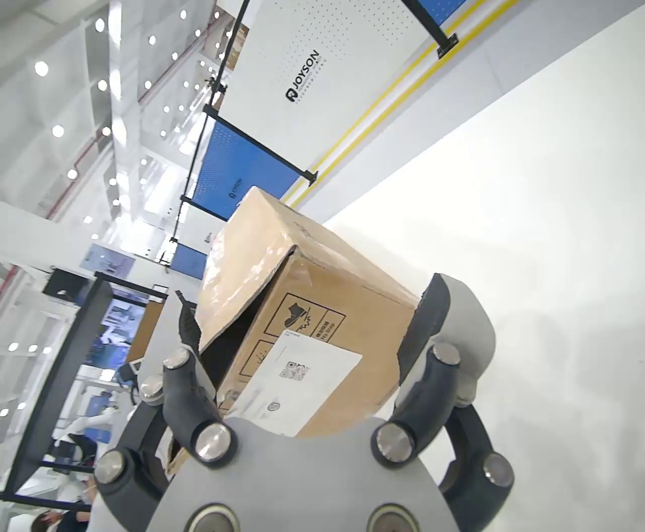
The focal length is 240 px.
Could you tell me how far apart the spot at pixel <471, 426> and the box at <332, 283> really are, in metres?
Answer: 0.103 metres.
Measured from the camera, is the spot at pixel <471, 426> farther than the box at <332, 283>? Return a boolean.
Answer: False
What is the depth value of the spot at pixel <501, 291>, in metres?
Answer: 0.187 metres.
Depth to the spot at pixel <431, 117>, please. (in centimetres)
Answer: 132.5 centimetres.
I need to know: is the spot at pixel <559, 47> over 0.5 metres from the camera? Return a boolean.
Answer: True
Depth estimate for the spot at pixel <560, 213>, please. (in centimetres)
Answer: 16.9 centimetres.
